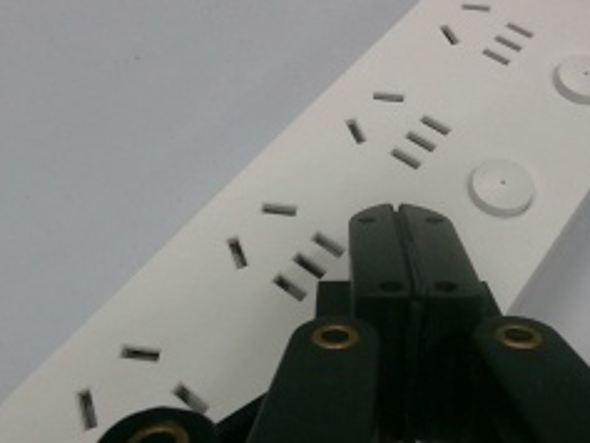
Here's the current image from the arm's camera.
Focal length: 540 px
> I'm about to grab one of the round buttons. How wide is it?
About 0.015 m across.
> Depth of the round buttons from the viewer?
Close to 0.126 m.
